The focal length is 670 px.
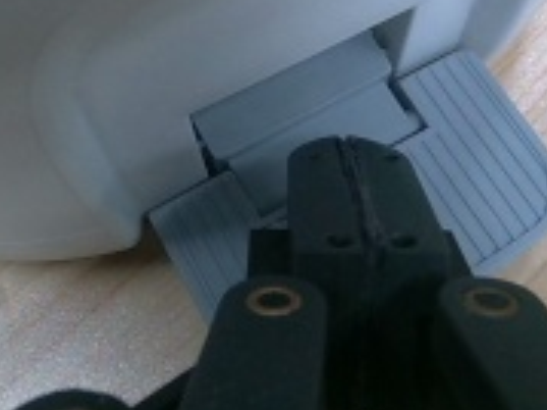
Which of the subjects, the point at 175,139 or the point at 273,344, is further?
the point at 175,139

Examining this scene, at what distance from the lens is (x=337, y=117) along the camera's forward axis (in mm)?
107

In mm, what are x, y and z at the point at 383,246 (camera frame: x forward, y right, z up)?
(79, 13, -5)

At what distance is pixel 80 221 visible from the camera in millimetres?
99

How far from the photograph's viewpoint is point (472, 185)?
4.56 inches

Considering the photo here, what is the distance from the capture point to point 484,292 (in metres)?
0.073

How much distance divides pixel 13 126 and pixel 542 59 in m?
0.110

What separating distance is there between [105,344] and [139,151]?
4.3 cm

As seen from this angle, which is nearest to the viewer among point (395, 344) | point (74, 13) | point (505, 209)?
point (74, 13)

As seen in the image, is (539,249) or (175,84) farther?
(539,249)

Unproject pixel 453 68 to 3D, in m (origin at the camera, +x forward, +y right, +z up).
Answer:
(0.122, 0.034, 0.025)

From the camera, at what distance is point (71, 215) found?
0.096 meters

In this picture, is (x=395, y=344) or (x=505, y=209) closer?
(x=395, y=344)

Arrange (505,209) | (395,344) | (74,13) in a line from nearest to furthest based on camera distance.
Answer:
(74,13) < (395,344) < (505,209)

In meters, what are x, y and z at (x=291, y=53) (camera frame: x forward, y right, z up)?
(0.092, 0.003, 0.021)

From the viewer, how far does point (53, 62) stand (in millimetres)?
63

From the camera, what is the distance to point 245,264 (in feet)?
0.309

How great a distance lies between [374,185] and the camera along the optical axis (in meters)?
0.090

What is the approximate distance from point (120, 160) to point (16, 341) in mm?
48

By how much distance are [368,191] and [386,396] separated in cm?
2.6

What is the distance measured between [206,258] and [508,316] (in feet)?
0.139

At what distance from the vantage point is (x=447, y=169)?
0.379 feet
